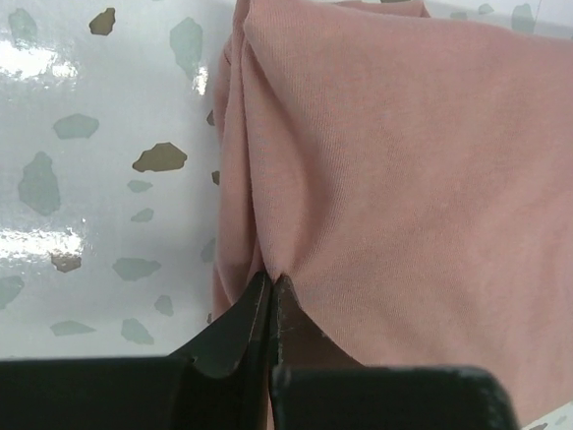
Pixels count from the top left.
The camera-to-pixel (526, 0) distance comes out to 6.8 in.
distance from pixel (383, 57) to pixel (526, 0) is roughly 4.1 in
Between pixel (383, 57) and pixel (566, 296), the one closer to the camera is pixel (383, 57).
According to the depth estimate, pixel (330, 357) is 2.9 in from the camera.
